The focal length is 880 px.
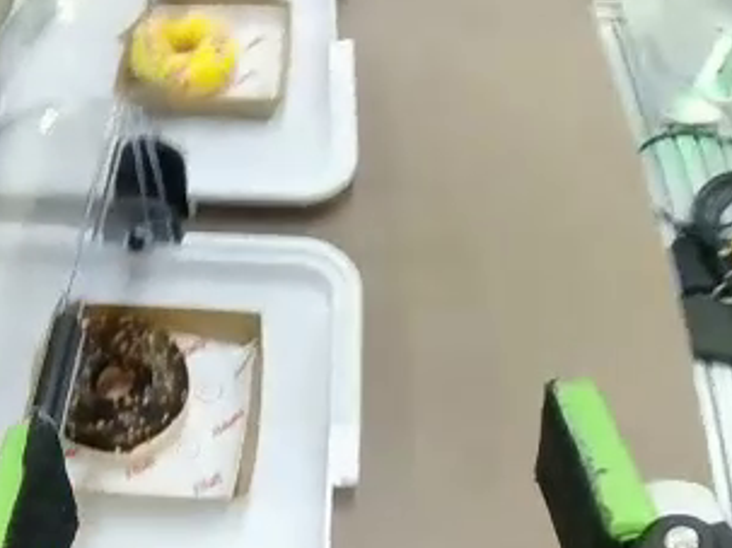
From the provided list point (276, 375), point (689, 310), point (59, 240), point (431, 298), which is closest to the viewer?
point (59, 240)

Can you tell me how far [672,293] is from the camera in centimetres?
65.2

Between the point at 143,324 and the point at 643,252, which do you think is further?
the point at 643,252

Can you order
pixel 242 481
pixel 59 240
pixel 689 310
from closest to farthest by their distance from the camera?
pixel 59 240 < pixel 242 481 < pixel 689 310

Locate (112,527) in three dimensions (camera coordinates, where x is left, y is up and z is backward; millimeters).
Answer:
(148, -157, -501)

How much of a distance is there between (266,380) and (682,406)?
0.29 meters

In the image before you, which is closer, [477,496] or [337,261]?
[477,496]

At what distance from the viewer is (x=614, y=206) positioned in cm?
69.7

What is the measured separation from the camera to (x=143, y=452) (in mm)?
513

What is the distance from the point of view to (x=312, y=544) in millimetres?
506

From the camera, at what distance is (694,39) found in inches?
36.68

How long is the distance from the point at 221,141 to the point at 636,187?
0.34 metres

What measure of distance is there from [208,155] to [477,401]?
0.28 meters

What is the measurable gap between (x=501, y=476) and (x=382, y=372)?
0.11m

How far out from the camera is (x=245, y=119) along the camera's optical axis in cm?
69.4

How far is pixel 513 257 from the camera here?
65.8 centimetres

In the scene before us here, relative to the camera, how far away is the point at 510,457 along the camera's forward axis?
562 mm

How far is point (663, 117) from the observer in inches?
37.90

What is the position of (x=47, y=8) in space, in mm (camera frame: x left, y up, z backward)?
(220, 183, -559)

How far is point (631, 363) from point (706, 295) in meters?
0.25

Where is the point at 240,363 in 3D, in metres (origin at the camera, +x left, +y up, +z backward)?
(0.081, -0.059, -0.570)

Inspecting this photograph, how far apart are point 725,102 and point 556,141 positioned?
0.35 m

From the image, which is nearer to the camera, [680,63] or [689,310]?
[689,310]
